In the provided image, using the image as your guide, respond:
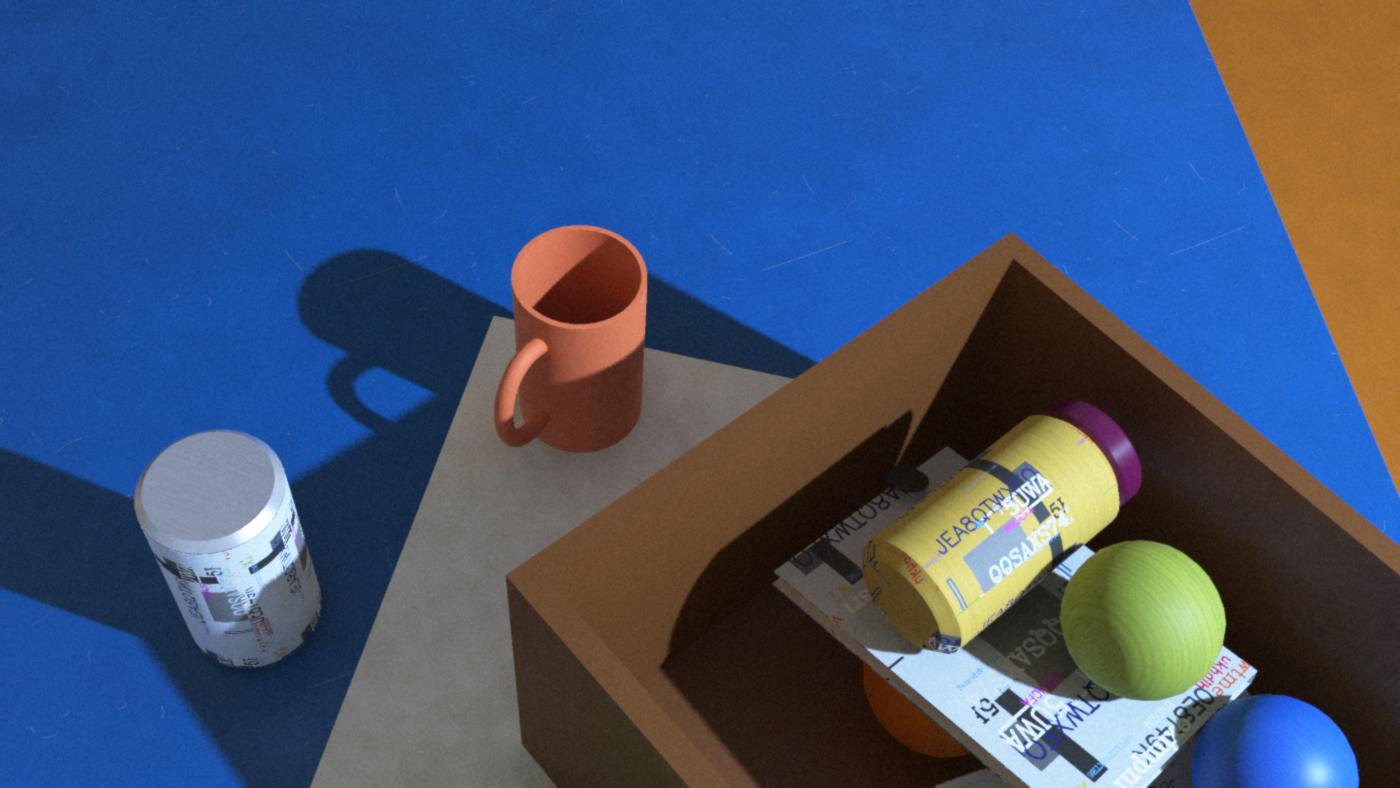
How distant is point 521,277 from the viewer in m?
0.793

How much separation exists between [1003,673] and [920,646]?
0.039 metres

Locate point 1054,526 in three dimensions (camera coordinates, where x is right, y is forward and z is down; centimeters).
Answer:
(15.4, 66.2, 5.7)

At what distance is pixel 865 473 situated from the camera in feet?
2.586

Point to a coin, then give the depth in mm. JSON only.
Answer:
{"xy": [906, 479], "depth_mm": 748}

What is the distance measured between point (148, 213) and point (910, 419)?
48.7 cm

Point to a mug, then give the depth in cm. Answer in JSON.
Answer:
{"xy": [575, 361], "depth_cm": 78.1}

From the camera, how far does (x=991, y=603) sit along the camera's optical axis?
651 millimetres

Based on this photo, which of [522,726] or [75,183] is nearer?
[522,726]

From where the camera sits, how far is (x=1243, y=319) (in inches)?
36.79

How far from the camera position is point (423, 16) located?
3.453 feet

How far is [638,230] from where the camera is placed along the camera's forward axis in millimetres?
949

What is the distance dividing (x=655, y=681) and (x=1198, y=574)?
0.898 ft

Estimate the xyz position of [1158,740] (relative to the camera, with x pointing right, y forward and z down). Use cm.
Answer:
(19.6, 65.4, 14.8)

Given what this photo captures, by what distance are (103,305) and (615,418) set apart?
0.314 metres

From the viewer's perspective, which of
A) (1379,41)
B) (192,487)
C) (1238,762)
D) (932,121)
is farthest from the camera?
(1379,41)

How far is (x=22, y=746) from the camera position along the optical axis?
73.4 centimetres

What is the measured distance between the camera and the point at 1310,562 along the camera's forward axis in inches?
26.47

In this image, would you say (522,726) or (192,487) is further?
(522,726)
